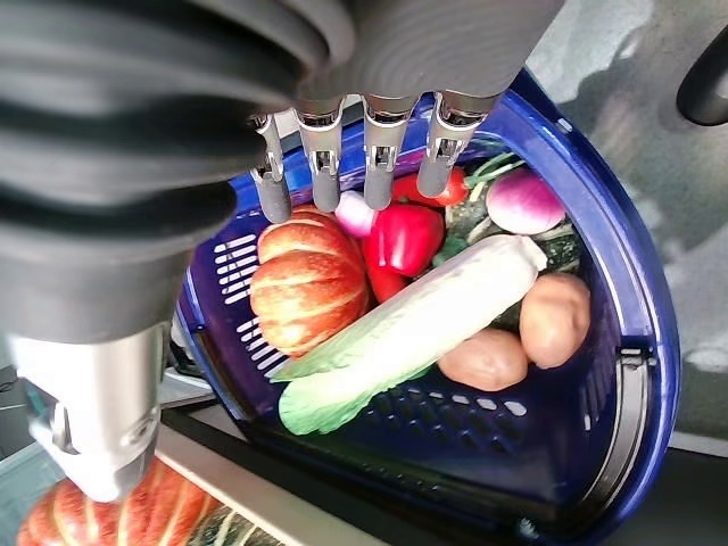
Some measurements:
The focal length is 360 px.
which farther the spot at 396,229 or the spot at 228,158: the spot at 396,229
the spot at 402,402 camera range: 45.9 centimetres
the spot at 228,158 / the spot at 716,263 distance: 68.8 centimetres
